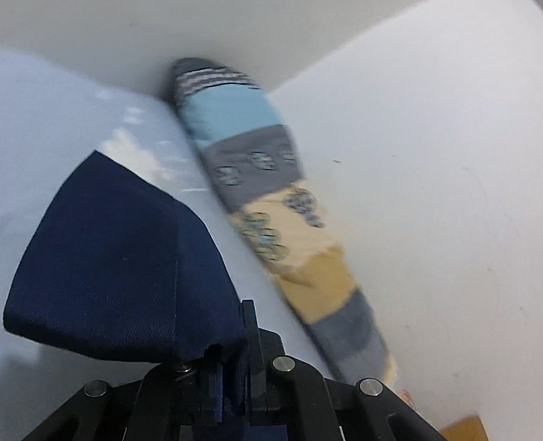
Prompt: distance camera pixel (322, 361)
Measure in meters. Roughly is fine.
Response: 0.55 m

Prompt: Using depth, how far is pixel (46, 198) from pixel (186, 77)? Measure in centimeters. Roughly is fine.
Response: 42 cm

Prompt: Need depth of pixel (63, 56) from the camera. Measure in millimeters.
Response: 301 mm

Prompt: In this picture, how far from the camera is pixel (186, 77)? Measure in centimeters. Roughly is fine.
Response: 51 cm

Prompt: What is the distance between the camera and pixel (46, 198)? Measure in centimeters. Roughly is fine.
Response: 19 cm

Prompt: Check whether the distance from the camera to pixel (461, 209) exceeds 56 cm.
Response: yep

